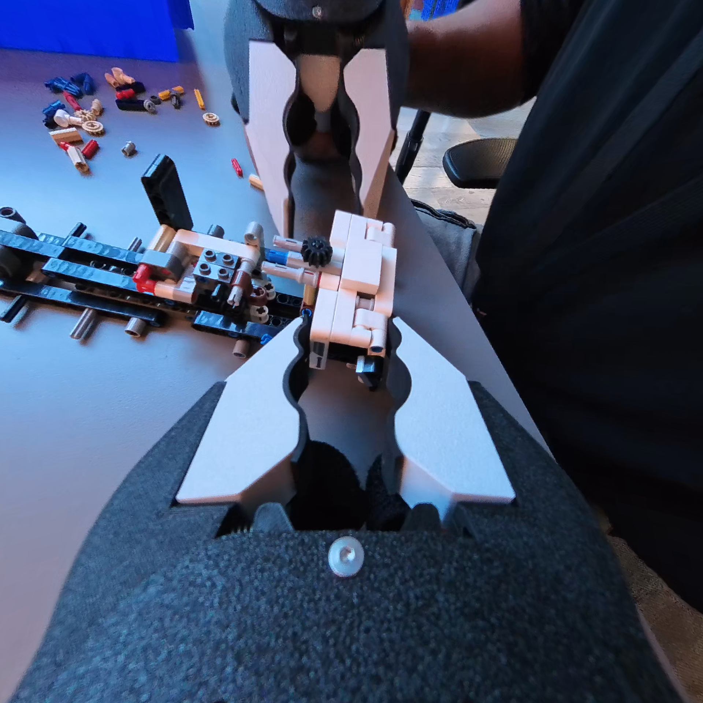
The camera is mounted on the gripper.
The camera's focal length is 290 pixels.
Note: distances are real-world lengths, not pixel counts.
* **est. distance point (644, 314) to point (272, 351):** 8.4 inches.
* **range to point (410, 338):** 4.6 inches.
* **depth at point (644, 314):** 6.8 inches.
